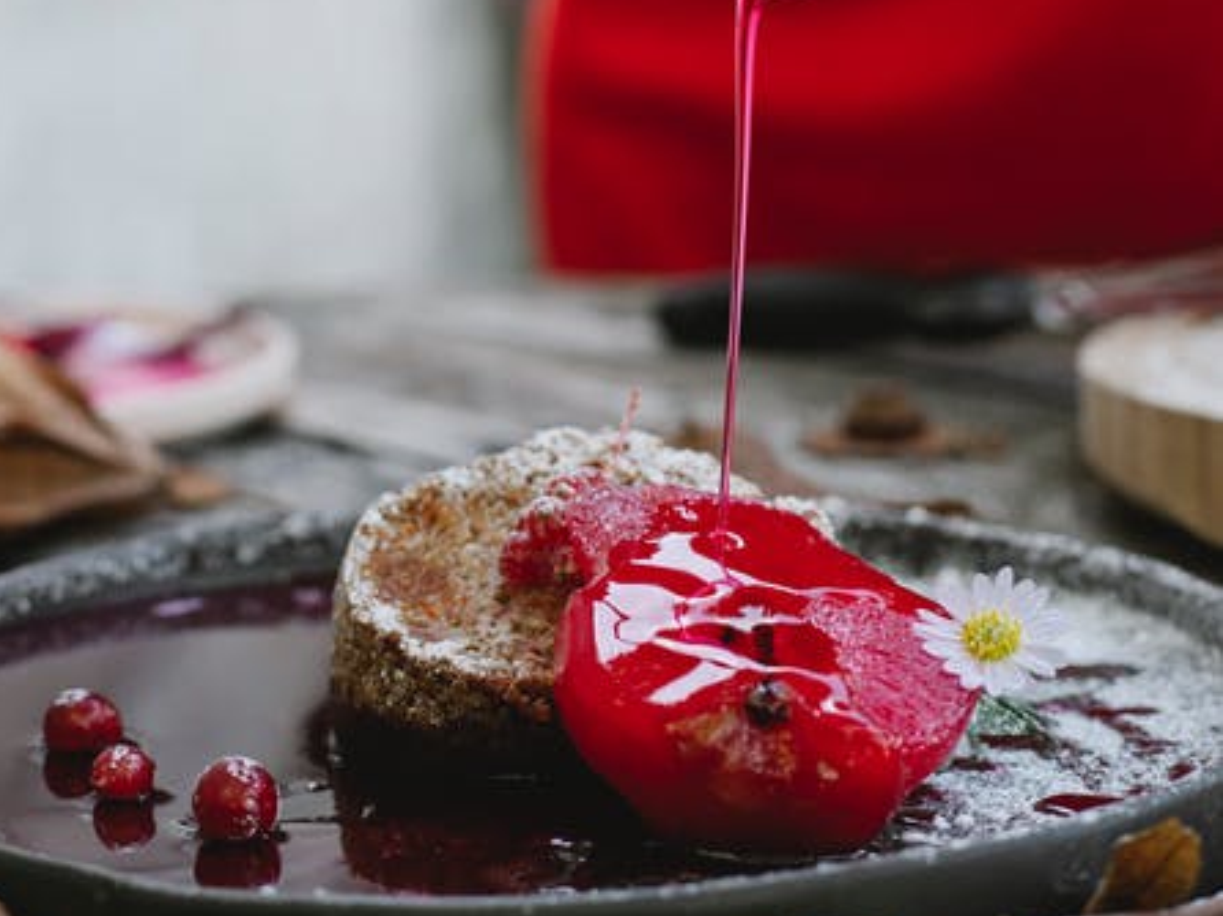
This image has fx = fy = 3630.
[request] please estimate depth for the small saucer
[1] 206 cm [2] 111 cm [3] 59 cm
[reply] [2] 111 cm
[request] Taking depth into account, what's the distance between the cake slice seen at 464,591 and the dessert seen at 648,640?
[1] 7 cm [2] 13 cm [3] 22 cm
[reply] [1] 7 cm
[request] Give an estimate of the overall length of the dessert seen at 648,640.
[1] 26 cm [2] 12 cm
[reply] [2] 12 cm
